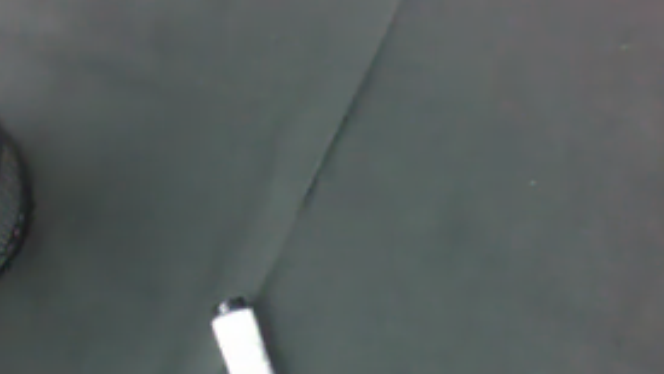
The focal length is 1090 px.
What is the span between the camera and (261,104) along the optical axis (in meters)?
0.364

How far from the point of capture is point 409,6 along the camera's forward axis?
0.377m

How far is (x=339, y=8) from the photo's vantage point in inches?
14.68

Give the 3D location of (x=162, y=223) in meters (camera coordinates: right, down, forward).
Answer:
(-0.055, 0.012, 0.353)

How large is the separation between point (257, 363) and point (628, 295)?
12.7 cm

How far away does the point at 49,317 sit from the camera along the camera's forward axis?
343 millimetres

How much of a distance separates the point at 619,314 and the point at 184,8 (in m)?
0.177

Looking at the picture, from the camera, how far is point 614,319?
0.370 metres

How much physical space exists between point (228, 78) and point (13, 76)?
0.070 m

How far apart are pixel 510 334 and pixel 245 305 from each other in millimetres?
89

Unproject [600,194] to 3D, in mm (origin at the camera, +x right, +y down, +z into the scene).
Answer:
(90, 3, 376)

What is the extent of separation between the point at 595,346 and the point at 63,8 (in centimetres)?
20.9

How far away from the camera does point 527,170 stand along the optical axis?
0.374m

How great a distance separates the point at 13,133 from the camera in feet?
1.148

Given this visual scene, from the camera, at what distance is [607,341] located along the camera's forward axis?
0.368m

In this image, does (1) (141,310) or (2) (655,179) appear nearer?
(1) (141,310)

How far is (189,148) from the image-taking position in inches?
14.10

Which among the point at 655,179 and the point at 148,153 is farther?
the point at 655,179

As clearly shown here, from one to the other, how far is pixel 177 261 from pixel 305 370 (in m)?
0.055

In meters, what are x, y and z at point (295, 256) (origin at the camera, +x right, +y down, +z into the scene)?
(-0.012, 0.023, 0.357)

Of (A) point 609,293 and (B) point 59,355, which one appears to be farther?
(A) point 609,293
